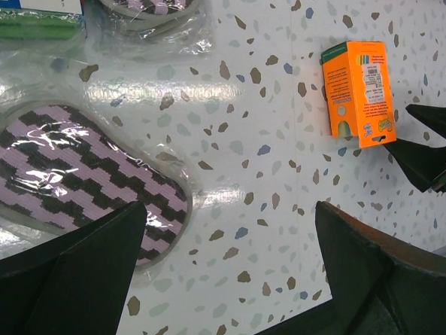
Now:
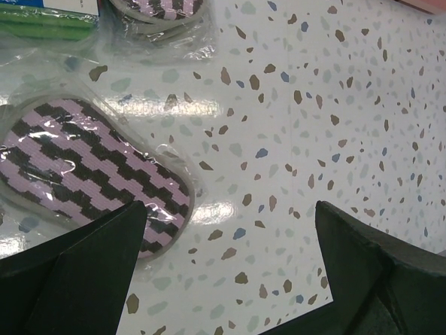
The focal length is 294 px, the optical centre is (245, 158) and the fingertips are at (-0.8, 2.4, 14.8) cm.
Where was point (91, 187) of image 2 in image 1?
[83, 197]
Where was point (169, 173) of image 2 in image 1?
[164, 179]
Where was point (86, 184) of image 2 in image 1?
[77, 195]
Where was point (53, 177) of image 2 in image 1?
[42, 188]
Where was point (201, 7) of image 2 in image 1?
out of view
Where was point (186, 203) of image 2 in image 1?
[183, 209]
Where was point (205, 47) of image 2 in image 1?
[202, 41]
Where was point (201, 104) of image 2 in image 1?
[200, 101]
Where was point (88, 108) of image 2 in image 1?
[76, 114]
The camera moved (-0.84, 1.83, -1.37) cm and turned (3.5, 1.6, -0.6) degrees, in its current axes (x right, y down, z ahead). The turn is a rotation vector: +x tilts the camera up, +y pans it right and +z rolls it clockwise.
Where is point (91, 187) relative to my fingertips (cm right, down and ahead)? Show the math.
Match in image 1: (83, 197)
Lens distortion: small
Corrected for the turn = (83, 197) rotated by (-3.5, -1.6, 0.6) degrees = (70, 214)
Shift in y = 214 - 187 = 27 px
Pixels from centre = 214 - 158 = 56 px
Depth = (focal length · move down - pixels from centre · move ahead) / shift = (294 · 1.83 - 56 · (-1.37)) / 27 = (538.02 - (-76.72)) / 27 = 614.74 / 27 = 22.8 cm
Right of the camera = (x - centre x) · depth / focal length = (91 - 245) · 22.8 / 294 = -11.9 cm
Down from the camera = (y - centre y) · depth / focal length = (187 - 158) · 22.8 / 294 = 2.2 cm
From the fingertips = (right, down, depth) - fingertips = (-11.9, 2.2, 22.8) - (-0.8, 2.4, 14.8) = (-11.1, -0.2, 8.0) cm
Between the fingers? no
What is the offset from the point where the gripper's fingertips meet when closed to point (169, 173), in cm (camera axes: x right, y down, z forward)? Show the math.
Match in image 1: (164, 179)
Lens distortion: small
Corrected for the turn = (164, 179) rotated by (-3.5, -1.6, 0.6) degrees = (154, 196)
Shift in y = 196 - 173 = 23 px
Pixels from centre = 196 - 158 = 38 px
Depth = (focal length · move down - pixels from centre · move ahead) / shift = (294 · 1.83 - 38 · (-1.37)) / 23 = (538.02 - (-52.06)) / 23 = 590.08 / 23 = 25.7 cm
Right of the camera = (x - centre x) · depth / focal length = (169 - 245) · 25.7 / 294 = -6.6 cm
Down from the camera = (y - centre y) · depth / focal length = (173 - 158) · 25.7 / 294 = 1.3 cm
From the fingertips = (right, down, depth) - fingertips = (-6.6, 1.3, 25.7) - (-0.8, 2.4, 14.8) = (-5.8, -1.1, 10.9) cm
Between the fingers? no
